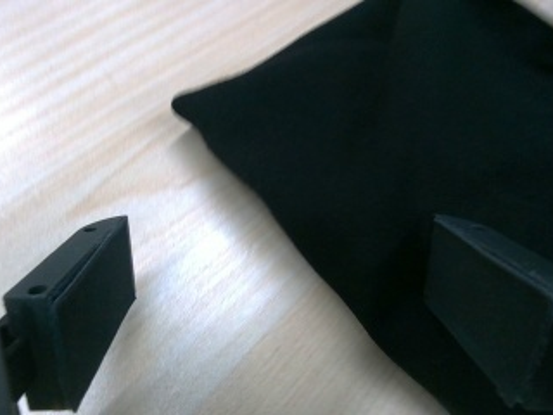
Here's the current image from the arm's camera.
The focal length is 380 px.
In camera coordinates, the spot at <299, 258> has a depth of 123 mm.
Relative to the camera, the spot at <451, 343> sits at a depth of 102 mm.
The distance of the spot at <349, 104> from the spot at <299, 258> is about 71 mm.
The straight-line distance between the spot at <83, 341> and the spot at <125, 222> is 30 mm.
In camera coordinates, the spot at <349, 104> has a depth of 156 mm.
Of the spot at <50, 211> and the spot at <263, 102>, the lower depth value goes to the spot at <50, 211>.
The distance separating the spot at <50, 211> and the spot at <263, 102> is roughly 89 mm.
The depth of the spot at <83, 341> is 70 mm.
